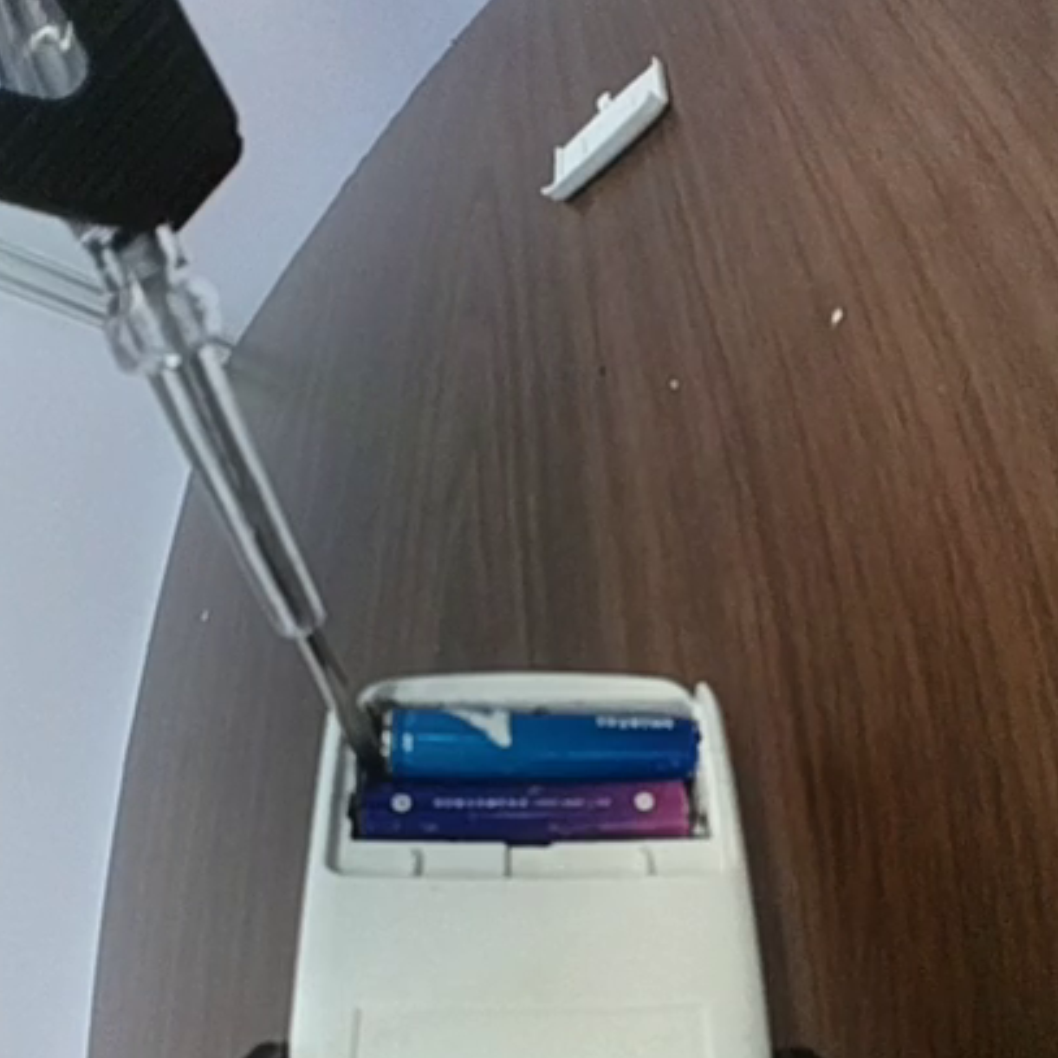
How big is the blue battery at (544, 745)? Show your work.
True span ≈ 4.1 cm
Edges: (383, 741), (697, 750)
Span in the image = √((697 - 383)² + (750 - 741)²) = 314 px
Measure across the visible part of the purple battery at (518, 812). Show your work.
True span ≈ 4.1 cm
Edges: (360, 812), (690, 812)
Span in the image = 690 - 360 = 330 px
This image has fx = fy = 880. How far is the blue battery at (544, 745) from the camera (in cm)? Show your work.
Depth = focal length × true span / span in the image = 880 × 4.1 / 314 = 11.5 cm
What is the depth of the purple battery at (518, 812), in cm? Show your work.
Depth = focal length × true span / span in the image = 880 × 4.1 / 330 = 10.9 cm
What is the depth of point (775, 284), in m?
0.160
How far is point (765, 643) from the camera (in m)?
0.138
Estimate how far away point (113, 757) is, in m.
0.590
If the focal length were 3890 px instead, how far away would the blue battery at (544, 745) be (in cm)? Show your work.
Depth = focal length × true span / span in the image = 3890 × 4.1 / 314 = 50.8 cm
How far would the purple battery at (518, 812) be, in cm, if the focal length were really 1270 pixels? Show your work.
Depth = focal length × true span / span in the image = 1270 × 4.1 / 330 = 15.8 cm
